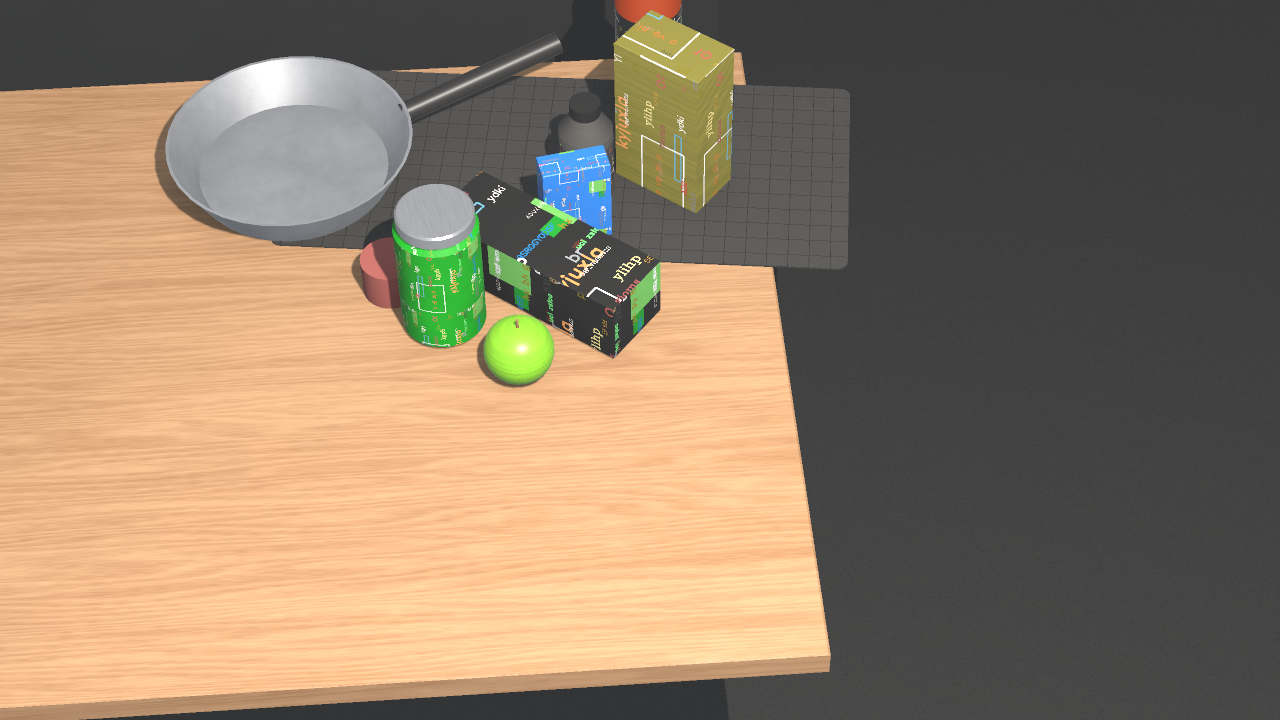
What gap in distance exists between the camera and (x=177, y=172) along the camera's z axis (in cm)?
237.8

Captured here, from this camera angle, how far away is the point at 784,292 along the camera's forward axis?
342.9 centimetres

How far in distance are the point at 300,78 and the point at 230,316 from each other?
302mm

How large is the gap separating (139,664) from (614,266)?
1.826ft

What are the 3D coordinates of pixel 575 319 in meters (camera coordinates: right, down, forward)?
(-0.059, -0.037, 2.261)

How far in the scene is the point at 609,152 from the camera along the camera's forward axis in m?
2.36

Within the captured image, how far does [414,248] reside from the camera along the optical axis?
7.168ft

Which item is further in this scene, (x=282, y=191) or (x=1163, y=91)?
(x=1163, y=91)

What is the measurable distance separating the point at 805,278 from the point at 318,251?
121.1 centimetres

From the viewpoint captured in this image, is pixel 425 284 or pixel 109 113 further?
pixel 109 113

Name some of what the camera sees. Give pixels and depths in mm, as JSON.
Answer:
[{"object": "jar", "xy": [439, 265], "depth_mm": 2190}, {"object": "pan", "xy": [308, 139], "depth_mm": 2456}]

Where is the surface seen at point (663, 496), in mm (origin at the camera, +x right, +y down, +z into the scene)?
(21, 120, 2161)

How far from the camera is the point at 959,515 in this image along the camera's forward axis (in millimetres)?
3167

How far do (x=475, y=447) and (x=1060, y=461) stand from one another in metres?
1.24

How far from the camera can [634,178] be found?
241.3 centimetres

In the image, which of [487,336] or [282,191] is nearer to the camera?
[487,336]

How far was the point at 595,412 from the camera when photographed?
222.5 cm

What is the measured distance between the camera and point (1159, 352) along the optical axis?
3.35 metres
